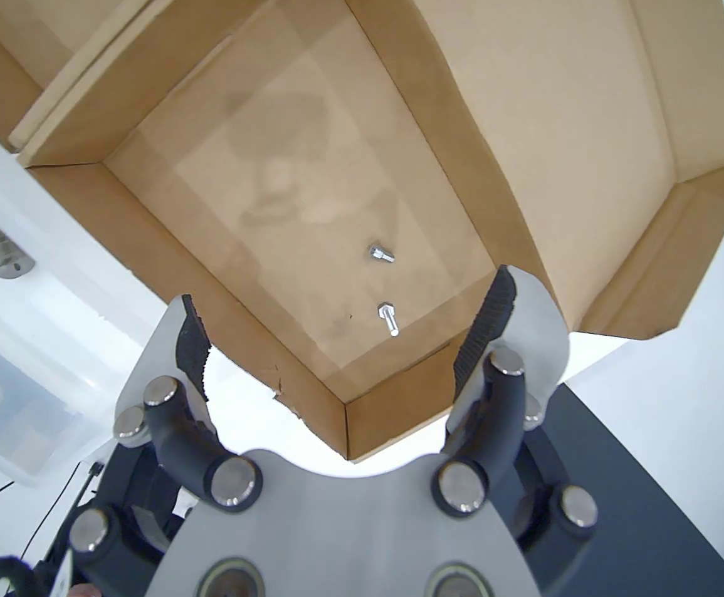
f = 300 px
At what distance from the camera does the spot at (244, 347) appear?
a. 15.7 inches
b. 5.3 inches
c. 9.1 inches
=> c
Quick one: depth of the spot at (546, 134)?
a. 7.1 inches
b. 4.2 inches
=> a
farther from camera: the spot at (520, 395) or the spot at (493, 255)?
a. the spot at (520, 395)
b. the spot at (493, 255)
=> b
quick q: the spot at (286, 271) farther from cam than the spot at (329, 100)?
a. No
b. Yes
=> b
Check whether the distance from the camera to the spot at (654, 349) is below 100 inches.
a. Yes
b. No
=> a
